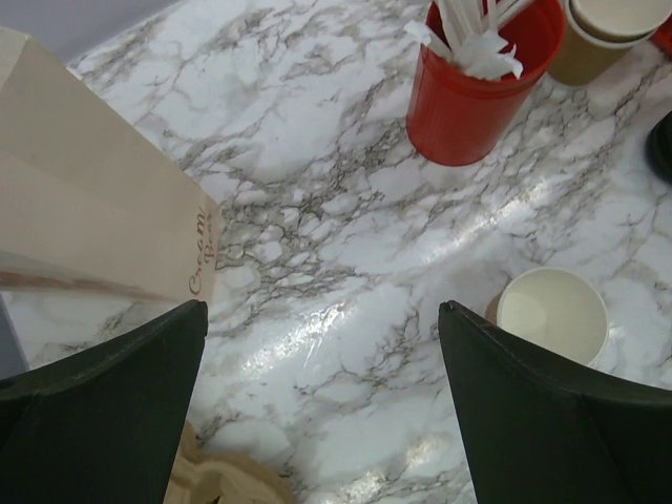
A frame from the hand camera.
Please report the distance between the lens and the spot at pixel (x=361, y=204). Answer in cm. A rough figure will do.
Approx. 45 cm.

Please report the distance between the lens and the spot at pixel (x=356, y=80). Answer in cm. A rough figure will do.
Approx. 48 cm.

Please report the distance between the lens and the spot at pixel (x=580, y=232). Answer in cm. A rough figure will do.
Approx. 43 cm.

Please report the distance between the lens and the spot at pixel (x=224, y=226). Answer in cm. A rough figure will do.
Approx. 46 cm.

